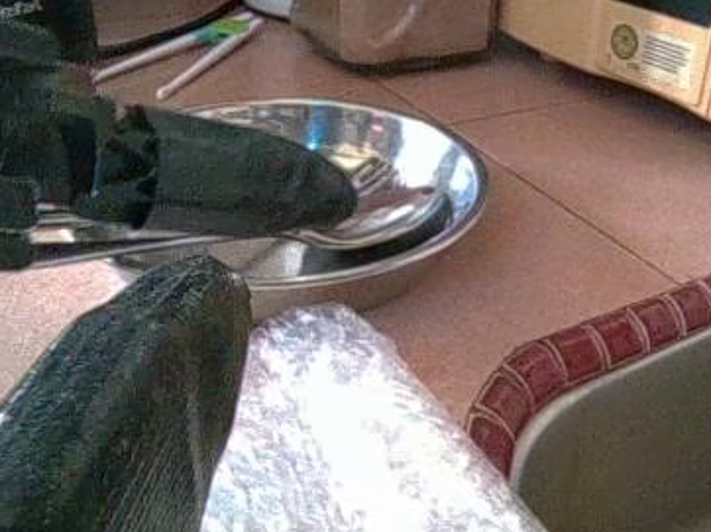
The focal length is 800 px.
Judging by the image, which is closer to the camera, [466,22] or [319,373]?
[319,373]

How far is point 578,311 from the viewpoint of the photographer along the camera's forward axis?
11.23 inches

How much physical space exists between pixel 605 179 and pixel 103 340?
13.16 inches

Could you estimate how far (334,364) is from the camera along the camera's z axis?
0.217 m

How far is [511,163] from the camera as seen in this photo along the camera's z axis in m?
0.388

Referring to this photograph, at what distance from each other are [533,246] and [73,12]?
29.6cm

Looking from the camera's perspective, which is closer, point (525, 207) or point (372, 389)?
point (372, 389)

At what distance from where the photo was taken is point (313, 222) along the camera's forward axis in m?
0.268

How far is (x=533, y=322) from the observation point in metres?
0.279

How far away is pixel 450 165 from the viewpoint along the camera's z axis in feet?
1.074

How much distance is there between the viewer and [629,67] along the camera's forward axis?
0.415 m

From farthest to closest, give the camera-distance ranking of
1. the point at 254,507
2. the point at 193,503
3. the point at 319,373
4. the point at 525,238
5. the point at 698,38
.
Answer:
1. the point at 698,38
2. the point at 525,238
3. the point at 319,373
4. the point at 254,507
5. the point at 193,503

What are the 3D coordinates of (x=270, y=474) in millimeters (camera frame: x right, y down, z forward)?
(-20, 50, 193)

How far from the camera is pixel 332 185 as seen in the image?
10.50 inches

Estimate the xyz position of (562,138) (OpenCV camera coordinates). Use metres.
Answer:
(0.111, -0.069, 0.413)

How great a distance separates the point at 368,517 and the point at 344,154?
21.0 cm

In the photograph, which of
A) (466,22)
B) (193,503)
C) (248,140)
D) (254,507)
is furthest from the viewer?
(466,22)

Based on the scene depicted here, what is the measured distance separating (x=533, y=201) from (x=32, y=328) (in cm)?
21.0

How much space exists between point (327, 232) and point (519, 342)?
0.084 m

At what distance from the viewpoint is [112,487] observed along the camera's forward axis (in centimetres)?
6.6

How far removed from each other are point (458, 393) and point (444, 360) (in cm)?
1.6

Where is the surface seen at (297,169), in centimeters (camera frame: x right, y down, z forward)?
(-1.8, -3.1, 25.3)

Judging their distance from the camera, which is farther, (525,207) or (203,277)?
(525,207)
